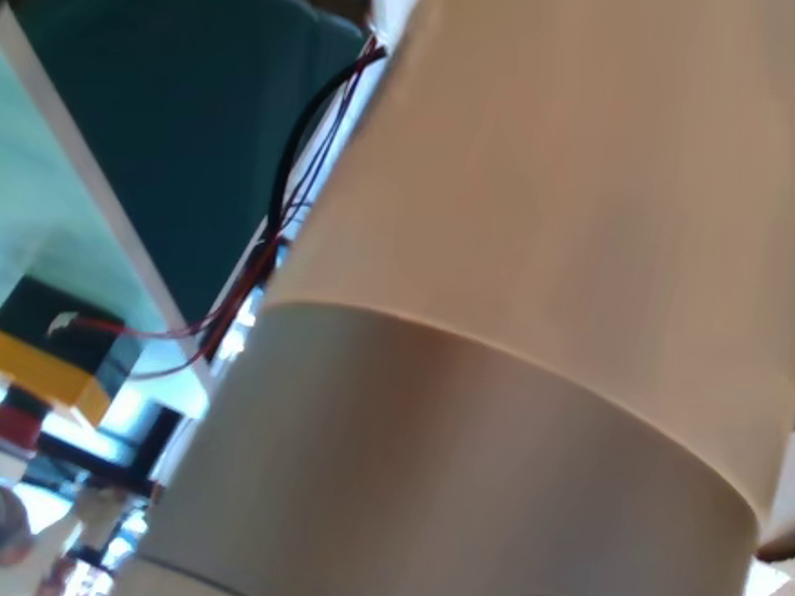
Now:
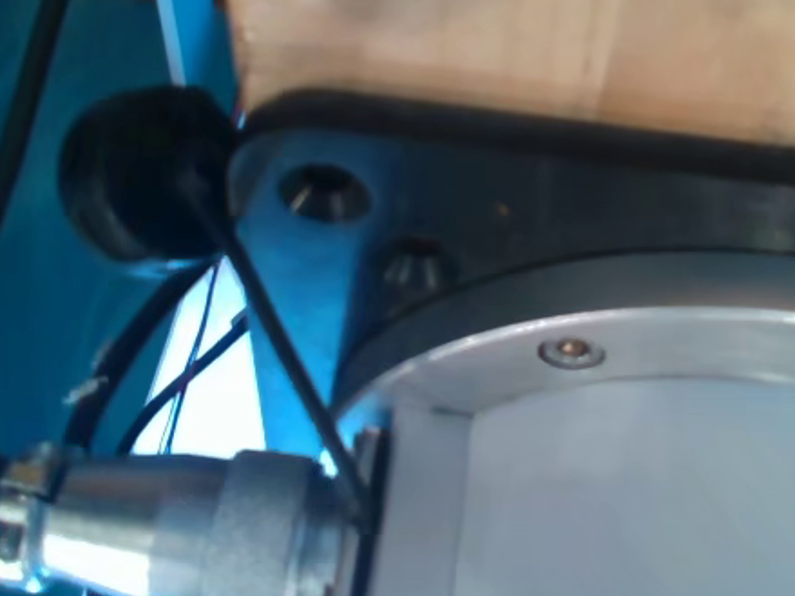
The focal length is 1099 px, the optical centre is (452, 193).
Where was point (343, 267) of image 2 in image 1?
out of view
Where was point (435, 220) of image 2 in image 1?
out of view
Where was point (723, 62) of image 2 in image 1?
out of view
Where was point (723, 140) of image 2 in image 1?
out of view
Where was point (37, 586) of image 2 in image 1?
out of view
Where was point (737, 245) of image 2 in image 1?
out of view
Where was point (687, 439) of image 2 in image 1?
out of view
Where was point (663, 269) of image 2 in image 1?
out of view
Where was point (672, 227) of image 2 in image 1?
out of view
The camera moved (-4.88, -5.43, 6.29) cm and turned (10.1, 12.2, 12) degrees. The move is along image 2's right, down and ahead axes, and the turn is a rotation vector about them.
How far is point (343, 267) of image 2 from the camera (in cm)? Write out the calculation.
In image 1: out of view, so can't triangulate
Depth by eye ≈ 14.9 cm
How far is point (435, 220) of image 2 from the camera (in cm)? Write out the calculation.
In image 1: out of view, so can't triangulate
Depth by eye ≈ 13.9 cm
